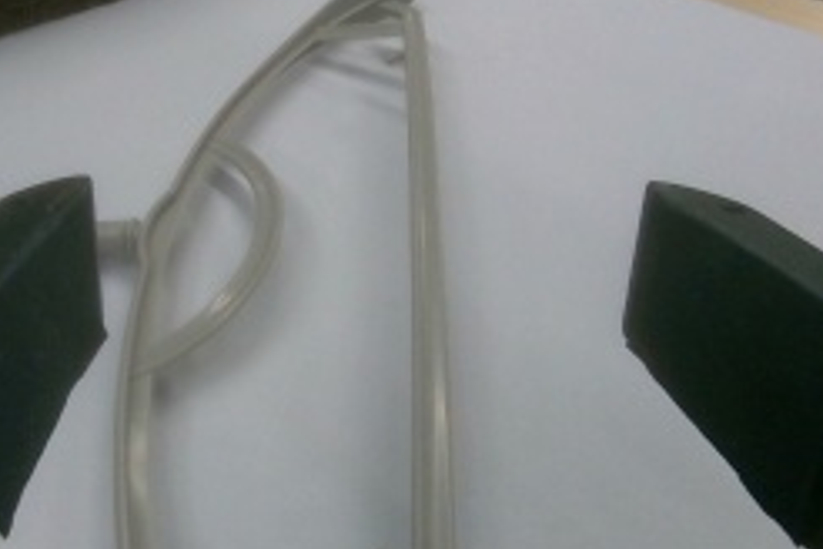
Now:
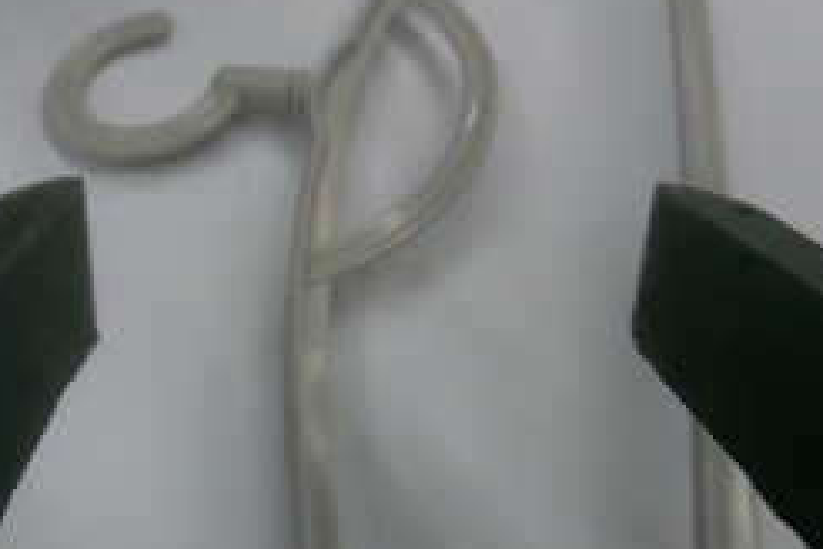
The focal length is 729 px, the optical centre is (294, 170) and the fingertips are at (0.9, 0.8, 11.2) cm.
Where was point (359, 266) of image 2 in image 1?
[182, 353]
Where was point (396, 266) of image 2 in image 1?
[214, 358]
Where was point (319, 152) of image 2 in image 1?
[145, 276]
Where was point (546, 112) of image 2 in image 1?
[331, 227]
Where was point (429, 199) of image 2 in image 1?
[244, 282]
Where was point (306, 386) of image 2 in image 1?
[132, 449]
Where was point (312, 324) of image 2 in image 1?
[138, 406]
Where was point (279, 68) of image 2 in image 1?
[116, 220]
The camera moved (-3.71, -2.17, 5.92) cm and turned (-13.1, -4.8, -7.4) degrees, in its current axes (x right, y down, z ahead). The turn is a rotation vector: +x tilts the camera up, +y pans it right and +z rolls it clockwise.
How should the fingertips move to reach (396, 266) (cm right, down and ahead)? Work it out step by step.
Match in image 1: (214, 358)
Lens distortion: small
Corrected for the turn = (214, 358) rotated by (13.1, 4.8, 7.4) degrees = (265, 180)
Shift in x = 265 − 396 = -131 px
Pixels from centre = 265 − 294 = -29 px
Depth = (focal length × move right − pixels from centre × move ahead) / shift = (729 × (-3.71) − (-29) × 5.92) / (-131) = (-2704.59 − (-171.68)) / (-131) = -2532.91 / (-131) = 19.3 cm
Right of the camera = (x − centre x) × depth / focal length = (396 − 294) × 19.3 / 729 = 2.7 cm
Down from the camera = (y − centre y) × depth / focal length = (266 − 170) × 19.3 / 729 = 2.5 cm
Offset = (right, down, depth) − fingertips = (2.7, 2.5, 19.3) − (0.9, 0.8, 11.2) = (1.8, 1.7, 8.1) cm
Between the fingers? no
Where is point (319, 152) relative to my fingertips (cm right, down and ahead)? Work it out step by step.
Match in image 1: (145, 276)
Lens distortion: small
Corrected for the turn = (145, 276) rotated by (13.1, 4.8, 7.4) degrees = (207, 93)
Shift in x = 207 − 319 = -112 px
Pixels from centre = 207 − 294 = -87 px
Depth = (focal length × move right − pixels from centre × move ahead) / shift = (729 × (-3.71) − (-87) × 5.92) / (-112) = (-2704.59 − (-515.04)) / (-112) = -2189.55 / (-112) = 19.5 cm
Right of the camera = (x − centre x) × depth / focal length = (319 − 294) × 19.5 / 729 = 0.7 cm
Down from the camera = (y − centre y) × depth / focal length = (152 − 170) × 19.5 / 729 = -0.5 cm
Offset = (right, down, depth) − fingertips = (0.7, -0.5, 19.5) − (0.9, 0.8, 11.2) = (-0.2, -1.3, 8.3) cm
Between the fingers? no
